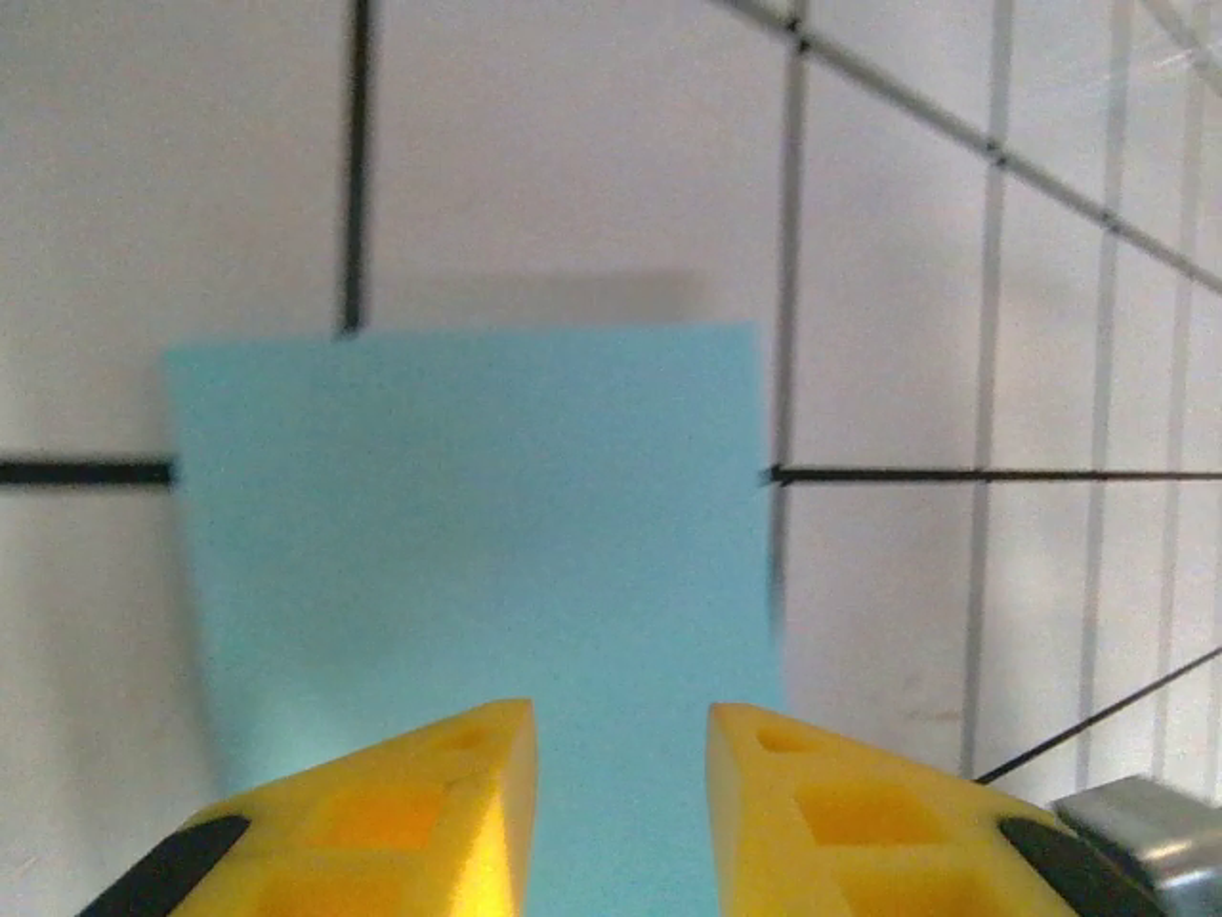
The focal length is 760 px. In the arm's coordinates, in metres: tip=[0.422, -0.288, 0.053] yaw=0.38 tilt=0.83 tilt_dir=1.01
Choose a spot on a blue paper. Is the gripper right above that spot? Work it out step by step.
Blue paper: at (443, 524)
Going straight down, the gripper lands at: (460, 670)
Error right in the image ≈ -0.003 m
Error up in the image ≈ 0.024 m
Image right, in the arm's axes = (cos(yaw), sin(yaw)) = (cos(0.38), sin(0.38)) = (0.929, 0.371)
Image up, in the arm's axes = (-sin(yaw), cos(yaw)) = (-0.371, 0.929)
Move = error right × image right + error up × image up = -0.003 × (0.929, 0.371) + 0.024 × (-0.371, 0.929) = (-0.012, 0.021) m
Goal = tip + move = (0.422, -0.288) + (-0.012, 0.021) = (0.410, -0.267) m
Distance to move = √((-0.012)² + 0.021²) = 0.024 m
Lined up (within 0.02 m)? 0.024 ≥ 0.02, so no
